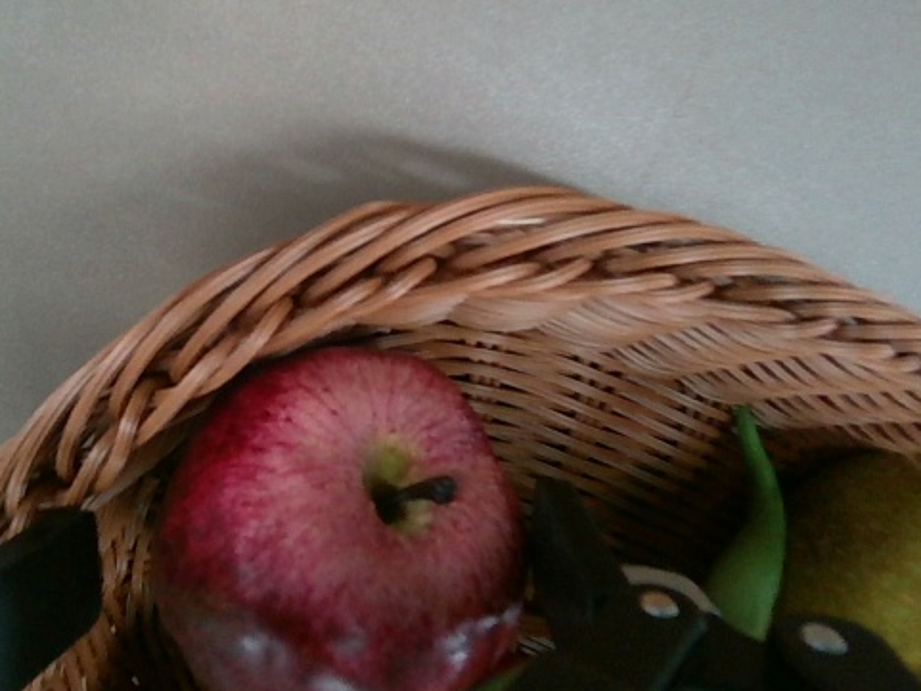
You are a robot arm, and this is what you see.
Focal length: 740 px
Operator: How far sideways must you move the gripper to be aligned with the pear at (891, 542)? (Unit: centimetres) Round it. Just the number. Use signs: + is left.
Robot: -13
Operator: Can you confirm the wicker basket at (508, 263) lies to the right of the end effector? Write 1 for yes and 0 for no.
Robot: 1
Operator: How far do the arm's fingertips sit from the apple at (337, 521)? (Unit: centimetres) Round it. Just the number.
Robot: 4
